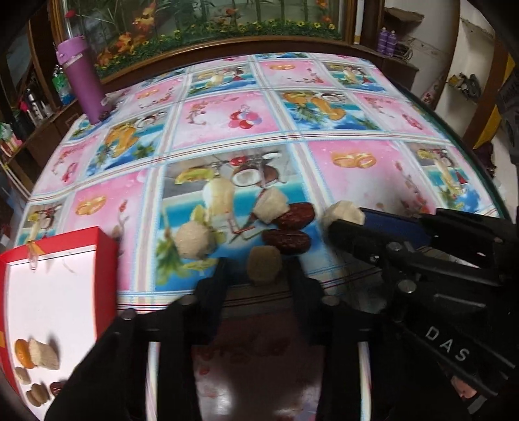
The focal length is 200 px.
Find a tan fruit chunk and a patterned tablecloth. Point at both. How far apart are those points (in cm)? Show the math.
Tan fruit chunk: pixel (263, 268), depth ≈ 11.3 cm
Patterned tablecloth: pixel (356, 130), depth ≈ 20.9 cm
Gap in the image plane ≈ 18.0 cm
Depth gap = 20.9 − 11.3 = 9.6 cm
Total distance = √(gap in the image plane² + depth gap²) = √(18.0² + 9.6²) = 20.4 cm
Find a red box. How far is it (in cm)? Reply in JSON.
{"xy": [107, 258], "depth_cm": 11.5}
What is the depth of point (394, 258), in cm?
7.1
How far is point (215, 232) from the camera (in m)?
0.142
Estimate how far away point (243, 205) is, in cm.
15.4
